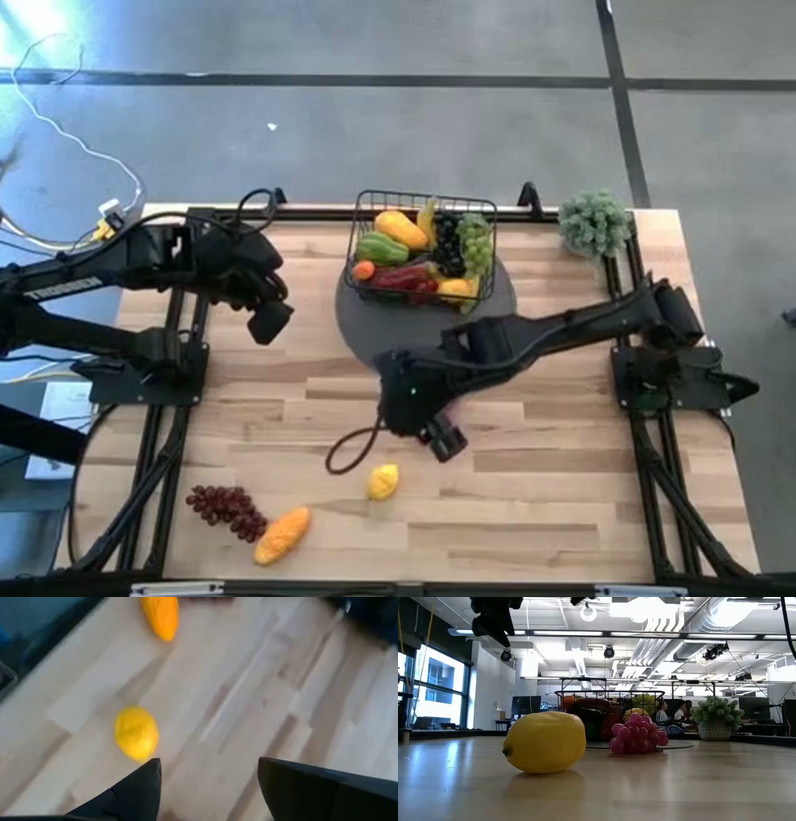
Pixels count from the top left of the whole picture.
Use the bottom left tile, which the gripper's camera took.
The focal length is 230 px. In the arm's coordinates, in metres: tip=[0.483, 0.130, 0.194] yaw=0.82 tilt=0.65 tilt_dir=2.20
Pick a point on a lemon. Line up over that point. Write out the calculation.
Lemon: at (136, 732)
Spot straight below the gripper: (175, 782)
Error right in the picture ≈ -0.048 m
Error up in the picture ≈ 0.051 m
Picture right, in the arm's axes = (cos(yaw), sin(yaw)) = (cos(0.82), sin(0.82)) = (0.682, 0.731)
Picture up, in the arm's axes = (-sin(yaw), cos(yaw)) = (-0.731, 0.682)
Move = error right · picture right + error up · picture up = -0.048 · (0.682, 0.731) + 0.051 · (-0.731, 0.682) = (-0.070, 0.000) m
Target = tip + move = (0.483, 0.130) + (-0.070, 0.000) = (0.413, 0.130) m
Distance to move = √((-0.070)² + 0.000²) = 0.070 m
Lined up to begin with (within 0.02 m)? 0.070 ≥ 0.02, so no
